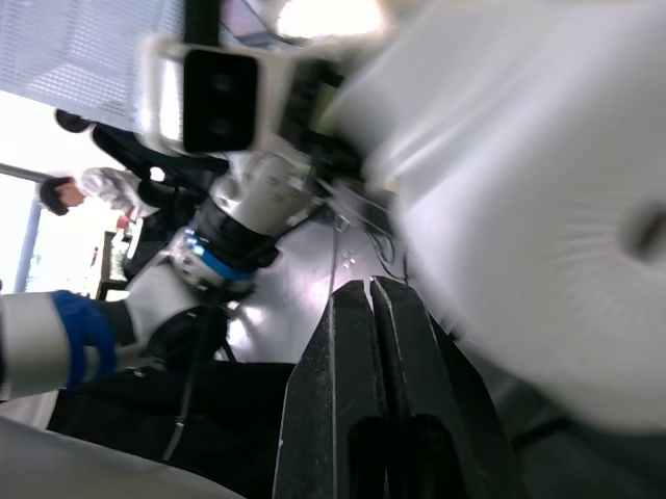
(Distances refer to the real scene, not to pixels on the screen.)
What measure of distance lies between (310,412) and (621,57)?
0.083m

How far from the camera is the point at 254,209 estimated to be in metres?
0.247

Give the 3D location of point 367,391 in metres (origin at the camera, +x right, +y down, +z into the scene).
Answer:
(0.005, 0.021, 0.061)

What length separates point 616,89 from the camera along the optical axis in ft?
0.244

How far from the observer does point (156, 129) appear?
0.518 feet

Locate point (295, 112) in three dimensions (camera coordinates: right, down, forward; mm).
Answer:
(-17, -57, 169)

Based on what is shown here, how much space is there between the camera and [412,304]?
77 mm

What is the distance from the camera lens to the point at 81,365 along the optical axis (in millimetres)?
243

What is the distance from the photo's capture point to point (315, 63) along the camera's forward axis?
16.5 centimetres

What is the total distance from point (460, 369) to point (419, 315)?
0.040 feet

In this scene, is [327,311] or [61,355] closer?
[327,311]

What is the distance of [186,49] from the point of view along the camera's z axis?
138 mm

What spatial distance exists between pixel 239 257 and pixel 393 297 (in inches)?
8.08

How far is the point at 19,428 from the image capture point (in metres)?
0.210

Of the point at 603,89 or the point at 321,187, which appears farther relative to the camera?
the point at 321,187

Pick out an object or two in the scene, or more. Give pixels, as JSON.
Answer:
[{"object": "heater", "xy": [541, 207]}]

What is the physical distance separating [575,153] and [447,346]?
0.045 meters

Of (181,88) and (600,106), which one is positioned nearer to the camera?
(600,106)
